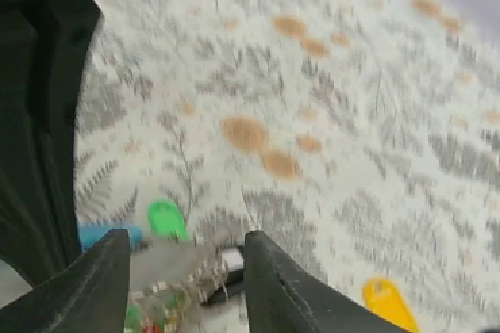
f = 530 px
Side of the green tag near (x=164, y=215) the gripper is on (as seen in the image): right
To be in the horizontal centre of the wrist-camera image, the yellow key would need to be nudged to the left.
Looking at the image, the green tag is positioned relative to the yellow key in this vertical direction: up.
